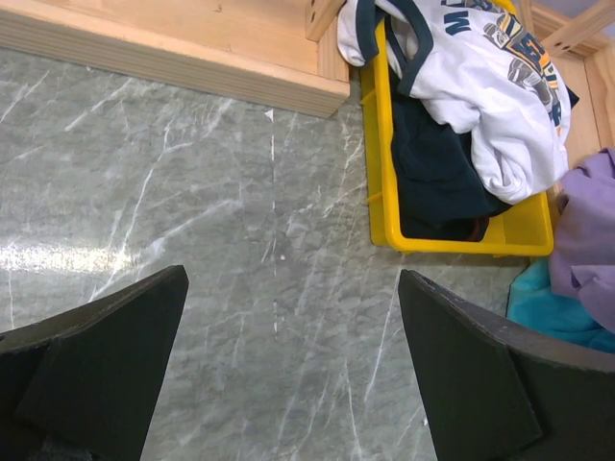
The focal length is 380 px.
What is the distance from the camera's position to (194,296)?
347 millimetres

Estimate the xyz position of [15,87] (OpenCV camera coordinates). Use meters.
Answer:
(-0.252, -0.126, 0.322)

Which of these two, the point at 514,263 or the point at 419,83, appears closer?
the point at 419,83

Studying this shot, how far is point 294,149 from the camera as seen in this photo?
0.42 m

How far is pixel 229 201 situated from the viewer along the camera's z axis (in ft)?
1.24

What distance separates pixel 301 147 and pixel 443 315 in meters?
0.34

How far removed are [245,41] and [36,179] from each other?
252mm

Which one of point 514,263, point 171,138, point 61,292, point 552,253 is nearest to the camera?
point 61,292

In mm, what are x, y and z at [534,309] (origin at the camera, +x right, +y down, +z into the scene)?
(296, 99, 482)

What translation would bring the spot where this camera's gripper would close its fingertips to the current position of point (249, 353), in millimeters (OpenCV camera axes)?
(-48, 97, 207)

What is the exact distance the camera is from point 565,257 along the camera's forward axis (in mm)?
448

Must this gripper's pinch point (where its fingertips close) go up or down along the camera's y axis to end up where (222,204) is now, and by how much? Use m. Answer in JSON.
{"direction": "up", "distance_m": 0.046}

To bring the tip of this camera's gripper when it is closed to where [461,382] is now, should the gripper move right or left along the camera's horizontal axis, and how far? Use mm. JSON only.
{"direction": "right", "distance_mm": 44}

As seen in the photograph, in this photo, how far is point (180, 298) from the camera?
0.14 meters

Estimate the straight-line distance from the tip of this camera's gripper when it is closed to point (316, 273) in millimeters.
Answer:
253

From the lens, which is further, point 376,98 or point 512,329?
point 376,98

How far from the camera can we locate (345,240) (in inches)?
16.62

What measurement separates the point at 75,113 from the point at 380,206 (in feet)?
1.01

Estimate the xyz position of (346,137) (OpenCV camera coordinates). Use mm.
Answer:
(48, -114, 450)

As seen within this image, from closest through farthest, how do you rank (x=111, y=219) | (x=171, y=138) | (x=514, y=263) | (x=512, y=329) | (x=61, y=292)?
(x=512, y=329), (x=61, y=292), (x=111, y=219), (x=171, y=138), (x=514, y=263)

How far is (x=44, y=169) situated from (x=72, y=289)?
0.349 feet

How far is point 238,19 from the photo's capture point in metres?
0.42

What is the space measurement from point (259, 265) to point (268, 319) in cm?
5.4

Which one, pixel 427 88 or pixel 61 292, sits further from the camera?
pixel 427 88

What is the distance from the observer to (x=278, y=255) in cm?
38.7

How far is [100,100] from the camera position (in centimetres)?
34.8

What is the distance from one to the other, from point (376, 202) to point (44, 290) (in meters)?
0.32
